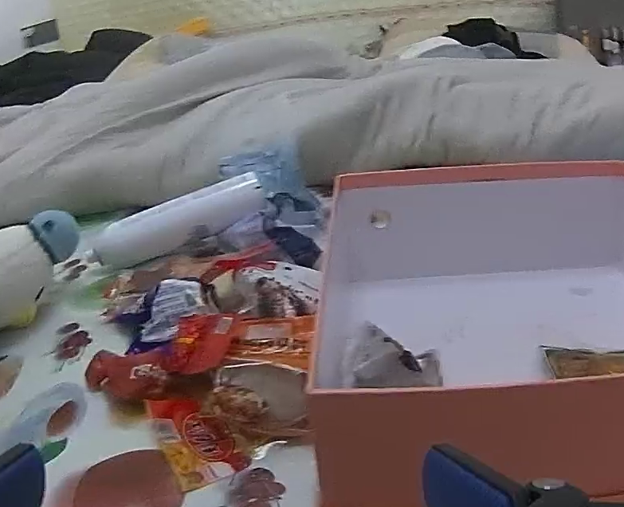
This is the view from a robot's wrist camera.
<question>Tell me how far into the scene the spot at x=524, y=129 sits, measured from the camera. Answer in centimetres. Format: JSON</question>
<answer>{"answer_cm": 83.2}</answer>
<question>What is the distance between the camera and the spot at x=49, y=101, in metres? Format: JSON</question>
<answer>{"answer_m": 1.360}</answer>
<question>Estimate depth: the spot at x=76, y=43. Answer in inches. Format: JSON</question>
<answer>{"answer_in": 79.9}</answer>
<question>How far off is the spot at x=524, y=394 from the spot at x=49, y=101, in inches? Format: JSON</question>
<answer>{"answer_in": 55.4}</answer>
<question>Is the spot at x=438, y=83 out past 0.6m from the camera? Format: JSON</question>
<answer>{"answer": true}</answer>
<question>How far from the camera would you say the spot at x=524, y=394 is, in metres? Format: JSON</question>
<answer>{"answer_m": 0.262}</answer>
